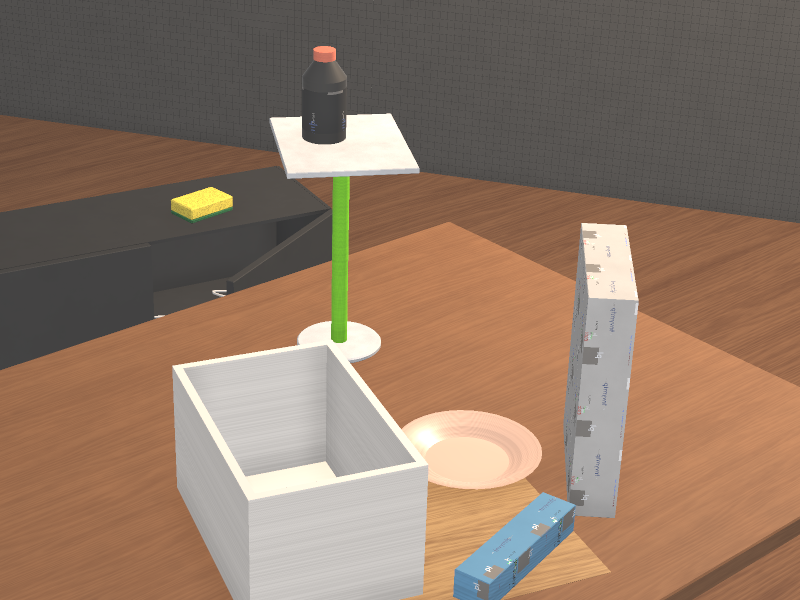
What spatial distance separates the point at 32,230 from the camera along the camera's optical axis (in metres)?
2.633

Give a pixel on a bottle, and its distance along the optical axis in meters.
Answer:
(324, 99), 2.071 meters

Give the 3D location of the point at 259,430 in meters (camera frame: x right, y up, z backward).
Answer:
(-0.172, -0.160, -1.904)

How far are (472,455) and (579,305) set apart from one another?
250 millimetres

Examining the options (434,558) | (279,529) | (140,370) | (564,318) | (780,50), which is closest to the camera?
(279,529)

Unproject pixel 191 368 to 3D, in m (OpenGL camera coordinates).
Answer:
(-0.245, -0.081, -1.829)

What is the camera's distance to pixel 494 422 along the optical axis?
2.034 meters

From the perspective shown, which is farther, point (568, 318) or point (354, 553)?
point (568, 318)

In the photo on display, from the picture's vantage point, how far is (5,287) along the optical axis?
2.495m

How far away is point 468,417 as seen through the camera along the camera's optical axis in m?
2.043

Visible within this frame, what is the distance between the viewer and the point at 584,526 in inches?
73.09

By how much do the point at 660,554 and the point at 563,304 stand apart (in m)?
0.648

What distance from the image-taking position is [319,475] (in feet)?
6.340

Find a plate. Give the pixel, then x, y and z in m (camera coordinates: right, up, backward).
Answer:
[474, 448], at (0.096, -0.191, -1.998)

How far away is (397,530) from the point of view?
1.675m

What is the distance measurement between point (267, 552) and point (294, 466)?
331 mm

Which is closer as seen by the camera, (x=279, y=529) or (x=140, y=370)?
(x=279, y=529)

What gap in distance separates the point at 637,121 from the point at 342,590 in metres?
2.915

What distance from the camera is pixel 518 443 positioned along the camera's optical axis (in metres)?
1.997
